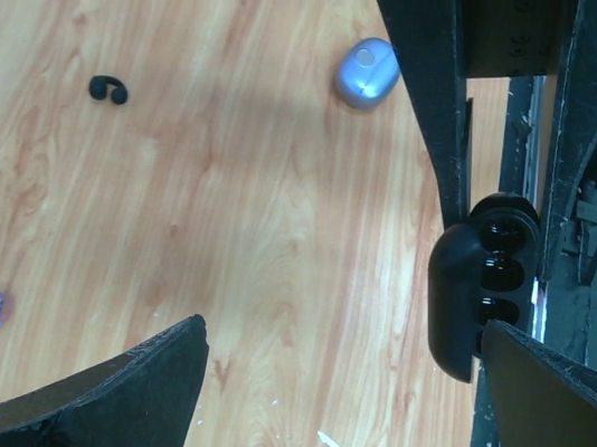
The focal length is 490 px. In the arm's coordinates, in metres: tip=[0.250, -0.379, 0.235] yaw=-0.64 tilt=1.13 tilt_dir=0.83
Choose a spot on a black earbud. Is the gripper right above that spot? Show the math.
Black earbud: at (101, 83)
Where the gripper would land: (282, 362)
Error right in the image ≈ -0.145 m
Error up in the image ≈ 0.203 m
Image right, in the arm's axes = (cos(yaw), sin(yaw)) = (cos(-0.64), sin(-0.64)) = (0.802, -0.597)
Image up, in the arm's axes = (-sin(yaw), cos(yaw)) = (0.597, 0.802)
Move = error right × image right + error up × image up = -0.145 × (0.802, -0.597) + 0.203 × (0.597, 0.802) = (0.005, 0.249) m
New position = tip + move = (0.250, -0.379) + (0.005, 0.249) = (0.255, -0.130) m
Distance to move = √(0.005² + 0.249²) = 0.249 m
Lined up (within 0.02 m)? 0.249 ≥ 0.02, so no
